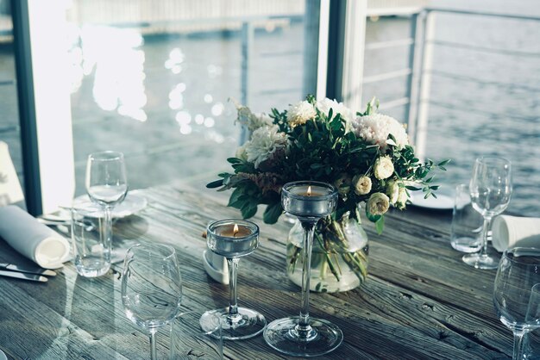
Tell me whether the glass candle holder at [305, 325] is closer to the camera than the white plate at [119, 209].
Yes
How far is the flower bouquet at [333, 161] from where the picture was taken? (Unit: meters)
1.57 meters
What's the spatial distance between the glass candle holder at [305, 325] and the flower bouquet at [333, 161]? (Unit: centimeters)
25 centimeters
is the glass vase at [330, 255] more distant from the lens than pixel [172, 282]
Yes
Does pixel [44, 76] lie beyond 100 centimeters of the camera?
Yes
